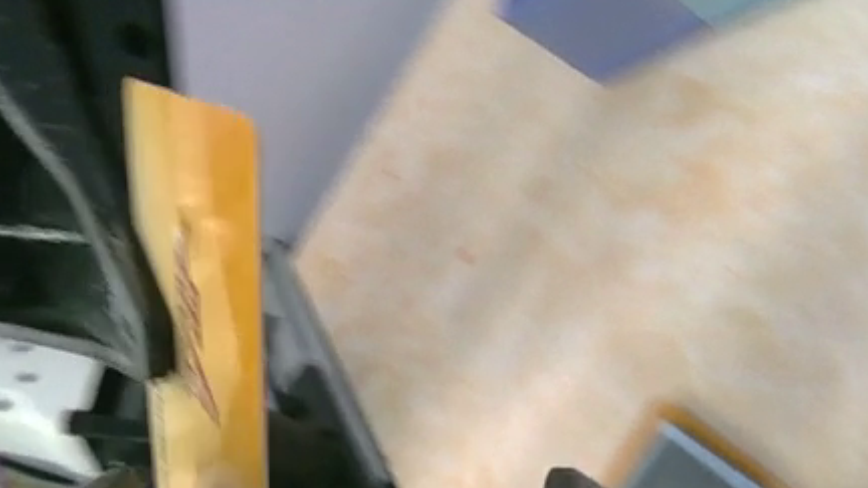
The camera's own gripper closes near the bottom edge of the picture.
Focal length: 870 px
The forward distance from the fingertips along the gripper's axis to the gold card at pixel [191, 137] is 3.0 centimetres.
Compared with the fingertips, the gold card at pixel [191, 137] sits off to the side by 2.2 centimetres left.
